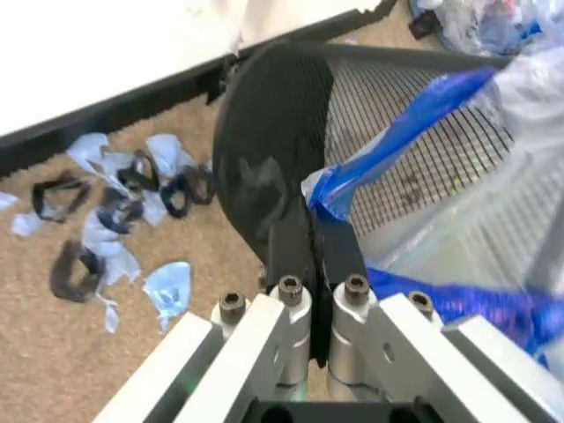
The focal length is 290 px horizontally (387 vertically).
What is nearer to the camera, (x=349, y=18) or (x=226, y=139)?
(x=226, y=139)

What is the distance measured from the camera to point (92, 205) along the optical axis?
0.387m

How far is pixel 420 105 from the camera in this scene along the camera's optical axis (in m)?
0.131

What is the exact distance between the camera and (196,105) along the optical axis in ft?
1.607

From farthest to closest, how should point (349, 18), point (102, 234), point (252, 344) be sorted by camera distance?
point (349, 18) > point (102, 234) > point (252, 344)

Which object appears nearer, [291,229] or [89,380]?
[291,229]

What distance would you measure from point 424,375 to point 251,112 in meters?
0.280

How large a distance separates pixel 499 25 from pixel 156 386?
0.961 meters

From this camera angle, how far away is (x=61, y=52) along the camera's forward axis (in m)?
0.309

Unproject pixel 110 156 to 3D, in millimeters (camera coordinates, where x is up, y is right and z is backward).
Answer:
(60, -243, -406)

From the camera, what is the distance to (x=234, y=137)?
31.0 centimetres

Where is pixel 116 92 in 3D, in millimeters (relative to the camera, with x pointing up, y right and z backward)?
(123, -227, -394)

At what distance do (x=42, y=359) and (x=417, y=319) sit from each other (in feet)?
1.363

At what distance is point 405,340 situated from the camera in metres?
0.067

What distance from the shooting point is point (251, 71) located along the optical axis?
0.300 m

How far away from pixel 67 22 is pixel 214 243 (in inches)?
10.32

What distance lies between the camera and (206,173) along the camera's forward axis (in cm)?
46.0

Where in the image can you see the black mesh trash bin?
(282, 150)
